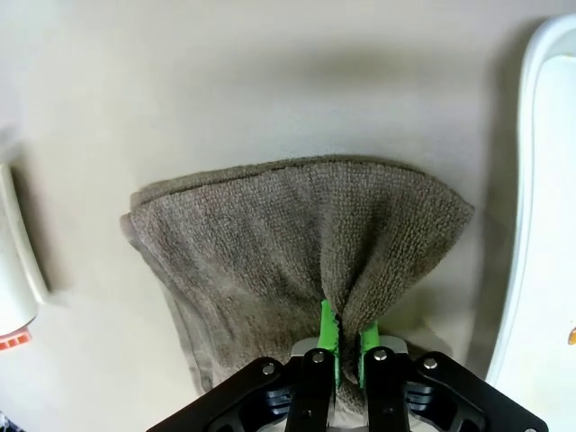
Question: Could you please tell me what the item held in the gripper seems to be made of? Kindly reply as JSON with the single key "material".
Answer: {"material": "terry fabric"}

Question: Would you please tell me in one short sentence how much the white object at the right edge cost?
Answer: I'm sorry, but the photo doesn't show what it cost.

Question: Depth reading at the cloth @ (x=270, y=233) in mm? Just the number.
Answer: 140

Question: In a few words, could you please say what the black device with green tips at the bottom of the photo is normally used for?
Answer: Gripping and holding objects

